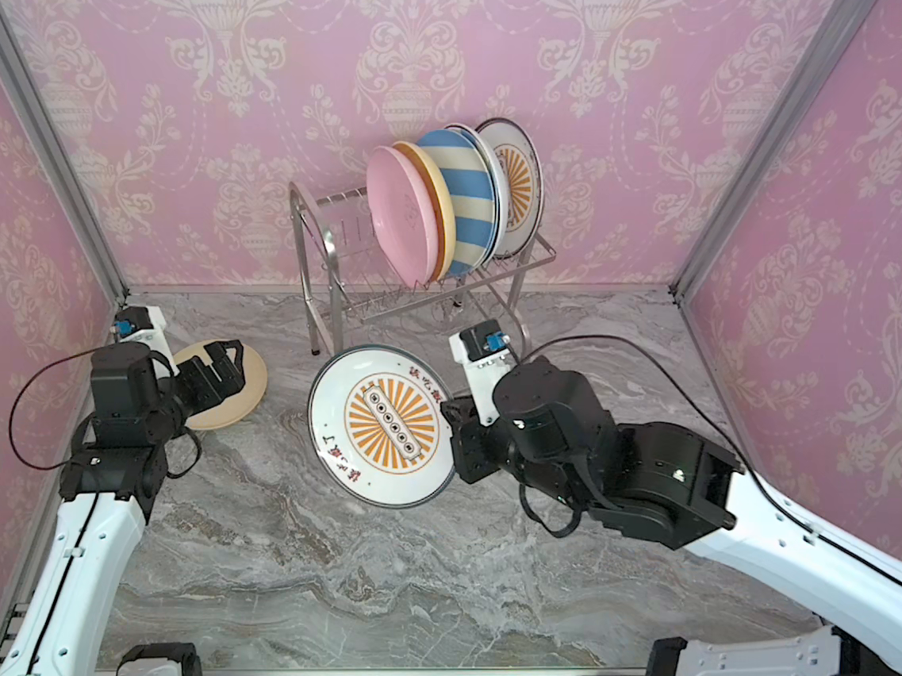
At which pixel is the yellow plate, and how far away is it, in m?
(445, 209), 0.733 m
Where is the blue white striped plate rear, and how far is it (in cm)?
(469, 181), 79.3 cm
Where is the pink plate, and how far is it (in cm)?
(394, 205), 87.5 cm
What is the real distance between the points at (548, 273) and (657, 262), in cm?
22.0
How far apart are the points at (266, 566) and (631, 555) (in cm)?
54.4
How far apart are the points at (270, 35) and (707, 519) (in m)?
0.840
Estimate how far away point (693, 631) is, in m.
0.818
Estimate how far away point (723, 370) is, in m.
1.152
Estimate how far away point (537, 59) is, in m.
0.901
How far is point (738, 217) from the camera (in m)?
1.086
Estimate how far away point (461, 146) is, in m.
0.775
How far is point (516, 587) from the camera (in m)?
0.854
